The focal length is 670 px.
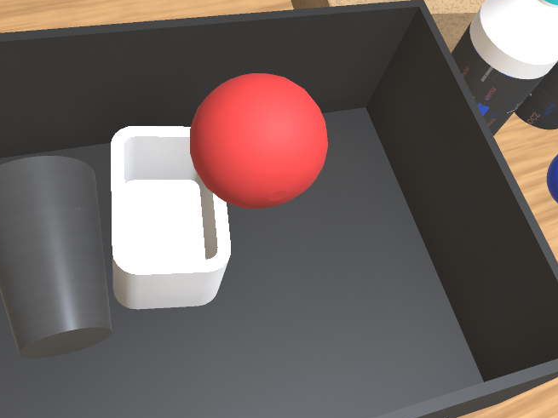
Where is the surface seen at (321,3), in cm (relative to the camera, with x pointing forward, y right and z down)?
(53.6, 3.4, -16.4)

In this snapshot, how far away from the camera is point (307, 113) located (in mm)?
380

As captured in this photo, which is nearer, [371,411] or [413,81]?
[371,411]

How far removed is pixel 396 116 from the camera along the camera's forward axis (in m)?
0.515

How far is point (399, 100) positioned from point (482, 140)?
103 mm

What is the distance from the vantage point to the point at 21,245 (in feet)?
1.248

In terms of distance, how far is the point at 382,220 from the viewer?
1.677 ft

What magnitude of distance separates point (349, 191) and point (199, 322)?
0.157 meters

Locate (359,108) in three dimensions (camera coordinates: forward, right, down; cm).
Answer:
(55.8, 6.7, -8.4)

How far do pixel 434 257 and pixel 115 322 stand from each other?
0.233 meters

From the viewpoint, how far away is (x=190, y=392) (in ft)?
1.387

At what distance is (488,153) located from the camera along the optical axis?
1.364ft

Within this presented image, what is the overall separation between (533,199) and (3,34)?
1.364 feet

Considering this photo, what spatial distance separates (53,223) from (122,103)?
0.357 ft

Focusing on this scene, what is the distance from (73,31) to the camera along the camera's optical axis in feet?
1.275

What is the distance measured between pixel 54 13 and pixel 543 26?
0.372 metres

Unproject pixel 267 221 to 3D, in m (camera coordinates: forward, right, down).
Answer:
(0.491, -0.008, 0.009)

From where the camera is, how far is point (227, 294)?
1.502ft

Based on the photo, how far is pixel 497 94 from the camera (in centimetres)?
49.5
